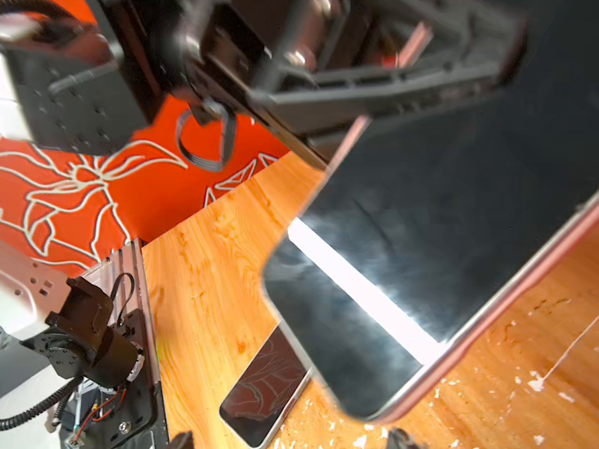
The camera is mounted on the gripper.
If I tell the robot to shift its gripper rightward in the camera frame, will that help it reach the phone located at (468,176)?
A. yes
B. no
A.

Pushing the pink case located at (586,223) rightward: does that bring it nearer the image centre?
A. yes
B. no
B.

